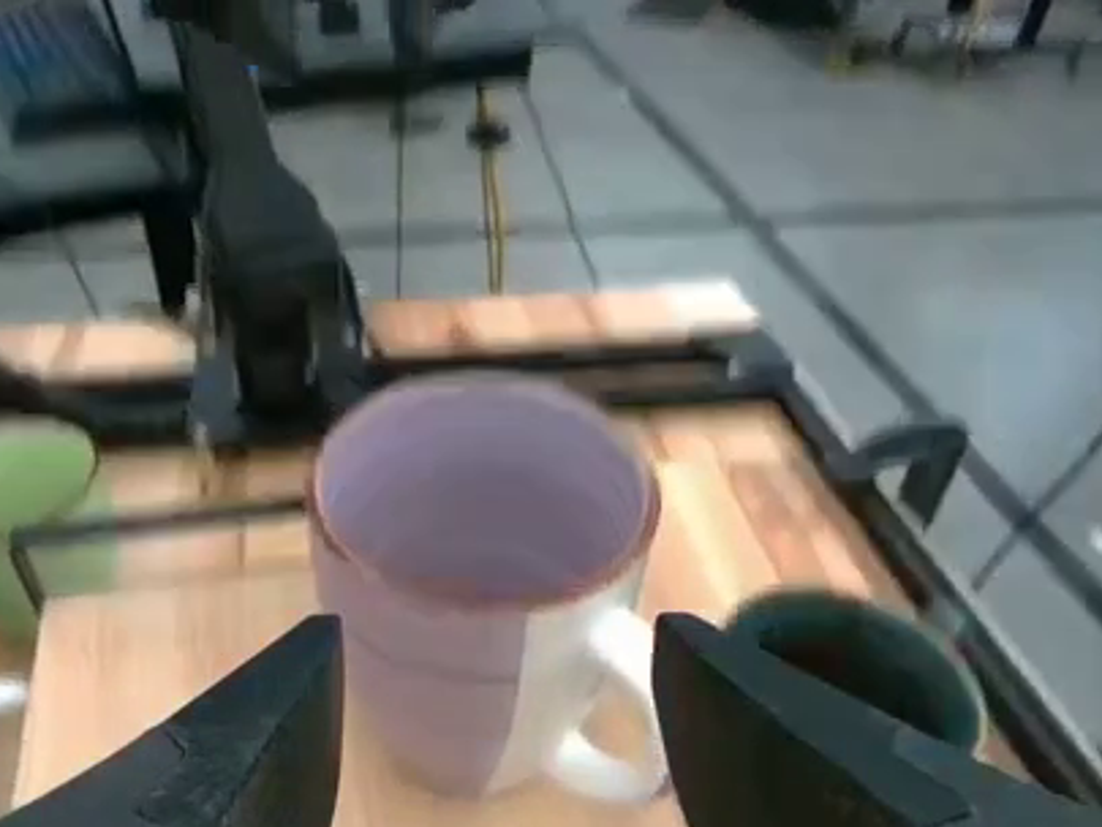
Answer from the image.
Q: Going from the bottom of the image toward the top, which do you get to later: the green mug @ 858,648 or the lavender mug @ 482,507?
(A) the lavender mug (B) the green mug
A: (A)
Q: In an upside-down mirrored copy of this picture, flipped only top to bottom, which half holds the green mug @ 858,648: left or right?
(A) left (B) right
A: (B)
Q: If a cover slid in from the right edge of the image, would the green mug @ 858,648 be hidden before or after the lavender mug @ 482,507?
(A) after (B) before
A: (B)
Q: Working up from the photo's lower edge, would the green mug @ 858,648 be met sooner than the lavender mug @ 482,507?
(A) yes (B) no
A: (A)
